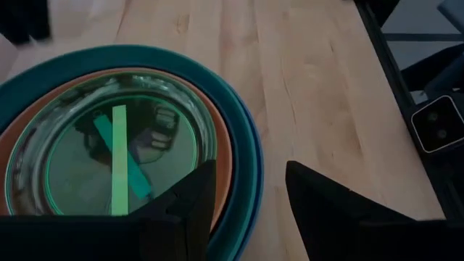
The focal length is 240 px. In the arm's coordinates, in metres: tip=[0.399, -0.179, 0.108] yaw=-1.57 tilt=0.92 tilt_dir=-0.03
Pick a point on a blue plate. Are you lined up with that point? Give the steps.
Blue plate: at (44, 77)
Where the gripper would land if lowered straight down: (243, 212)
Gap right in the image ≈ -0.187 m
Gap up in the image ≈ 0.119 m
Image right, in the arm's axes = (cos(yaw), sin(yaw)) = (cos(-1.57), sin(-1.57)) = (0.001, -1.000)
Image up, in the arm's axes = (-sin(yaw), cos(yaw)) = (1.000, 0.001)
Move = gap right × image right + gap up × image up = -0.187 × (0.001, -1.000) + 0.119 × (1.000, 0.001) = (0.119, 0.187) m
Goal = tip + move = (0.399, -0.179) + (0.119, 0.187) = (0.518, 0.008) m
Length of the move = √(0.119² + 0.187²) = 0.222 m
Lined up (within 0.02 m)? 0.222 ≥ 0.02, so no
